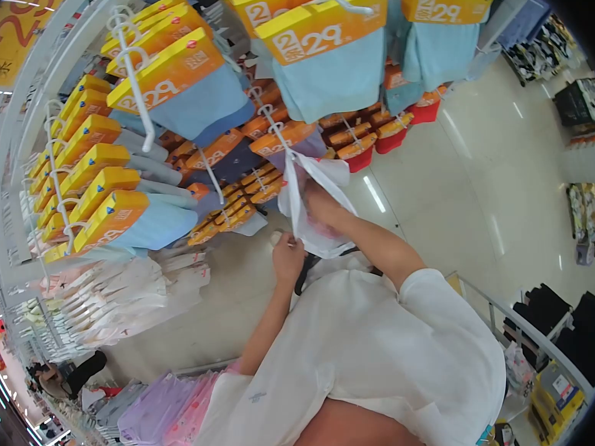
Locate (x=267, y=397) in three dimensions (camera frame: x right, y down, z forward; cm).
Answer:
(-3.2, 21.3, 22.8)

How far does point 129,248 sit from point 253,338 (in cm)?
30.7

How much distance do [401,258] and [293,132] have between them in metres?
0.313

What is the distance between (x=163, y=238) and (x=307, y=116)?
30.4cm

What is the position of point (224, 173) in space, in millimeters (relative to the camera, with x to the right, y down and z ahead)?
(-192, -133, 599)

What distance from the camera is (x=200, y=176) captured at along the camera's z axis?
57.2 centimetres

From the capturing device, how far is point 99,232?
0.222 m

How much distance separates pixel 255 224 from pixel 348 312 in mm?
586

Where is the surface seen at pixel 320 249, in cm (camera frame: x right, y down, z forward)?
(5.8, 6.8, 59.5)

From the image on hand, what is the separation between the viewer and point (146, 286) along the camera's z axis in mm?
649

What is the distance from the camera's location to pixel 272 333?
44.5 cm

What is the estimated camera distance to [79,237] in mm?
218

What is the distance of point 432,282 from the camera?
30.5 centimetres

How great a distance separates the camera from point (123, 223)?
0.247 meters

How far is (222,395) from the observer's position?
0.301 meters

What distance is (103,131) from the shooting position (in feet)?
0.742

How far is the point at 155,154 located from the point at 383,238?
445 millimetres

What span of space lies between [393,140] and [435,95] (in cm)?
25.4
